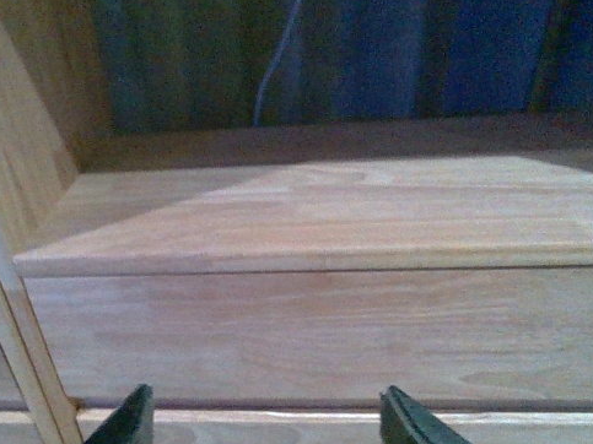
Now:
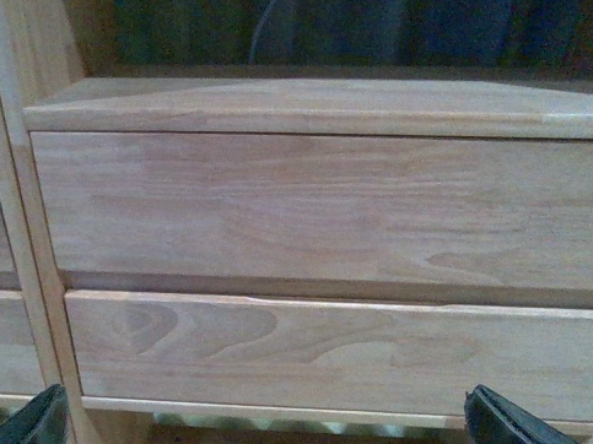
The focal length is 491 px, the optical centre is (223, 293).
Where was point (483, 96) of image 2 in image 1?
[519, 192]
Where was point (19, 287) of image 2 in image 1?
[28, 412]
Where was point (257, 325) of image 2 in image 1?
[279, 440]
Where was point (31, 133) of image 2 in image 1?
[24, 279]
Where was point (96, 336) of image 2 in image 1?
out of view
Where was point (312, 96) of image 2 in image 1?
[327, 206]
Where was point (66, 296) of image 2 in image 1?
[78, 418]
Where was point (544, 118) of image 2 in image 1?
out of view
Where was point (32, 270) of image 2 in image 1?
[40, 398]
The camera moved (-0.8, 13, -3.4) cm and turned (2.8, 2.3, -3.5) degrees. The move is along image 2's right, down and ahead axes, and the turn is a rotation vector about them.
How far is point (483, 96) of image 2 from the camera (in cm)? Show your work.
Same point in image 1: (519, 192)
Lens distortion: small
Without the rotation = (519, 192) rotated by (-2.8, -2.3, 3.5) degrees = (495, 236)
Shift in y = 236 - 96 = 140 px
Pixels from centre = 236 - 293 = -57 px
Depth = (focal length × move down - pixels from centre × move ahead) / shift = (491 × 13 - (-57) × (-3.4)) / 140 = (6383 - 193.8) / 140 = 6189.2 / 140 = 44.2 cm
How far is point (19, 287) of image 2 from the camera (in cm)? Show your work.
Same point in image 1: (28, 412)
Lens distortion: small
Without the rotation = (28, 412) rotated by (-2.8, -2.3, 3.5) degrees = (-6, 427)
Shift in y = 427 - 287 = 140 px
Pixels from centre = 427 - 293 = 134 px
Depth = (focal length × move down - pixels from centre × move ahead) / shift = (491 × 13 - 134 × (-3.4)) / 140 = (6383 - (-455.6)) / 140 = 6838.6 / 140 = 48.8 cm
